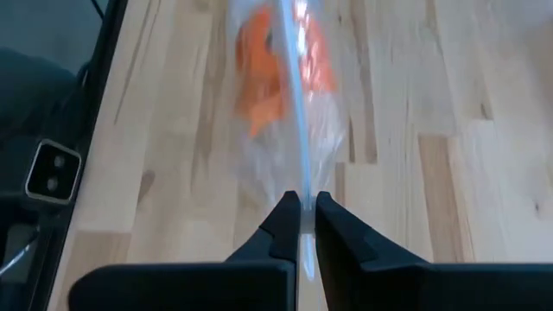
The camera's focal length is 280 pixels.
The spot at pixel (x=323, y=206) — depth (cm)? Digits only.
9.1
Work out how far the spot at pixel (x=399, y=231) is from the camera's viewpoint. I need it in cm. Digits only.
25.2
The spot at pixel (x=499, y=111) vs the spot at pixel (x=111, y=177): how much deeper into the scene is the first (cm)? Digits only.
4.7
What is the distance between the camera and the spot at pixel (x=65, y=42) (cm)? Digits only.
29.0
